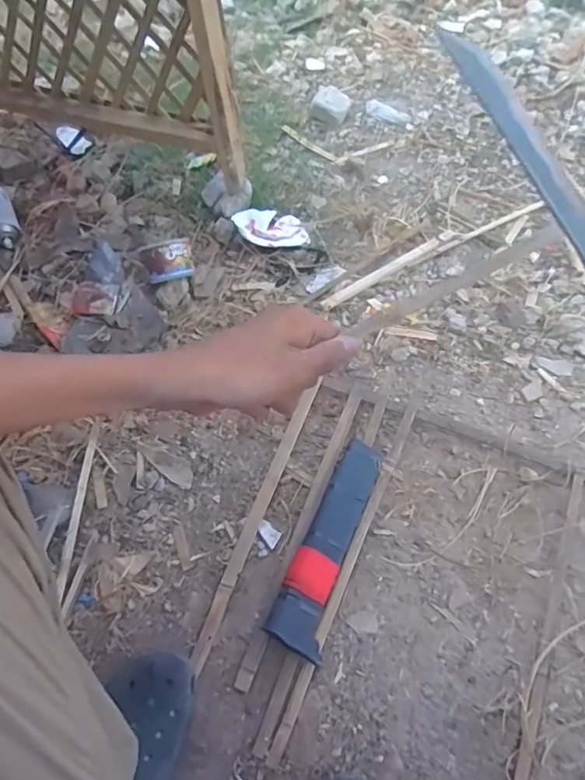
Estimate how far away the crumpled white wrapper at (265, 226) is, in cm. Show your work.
Endpoints: (235, 226), (306, 231)
Physical span ≈ 14.9 cm
Span in the image = √((306 - 235)² + (231 - 226)²) = 71 px
Focal length ≈ 530 px
Depth = focal length × physical span / span in the image = 530 × 14.9 / 71 = 111.2 cm
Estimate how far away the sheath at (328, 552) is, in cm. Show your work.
Endpoints: (357, 439), (290, 649)
Physical span ≈ 30.5 cm
Span in the image = √((357 - 290)² + (649 - 439)²) = 220 px
Depth = focal length × physical span / span in the image = 530 × 30.5 / 220 = 73.5 cm
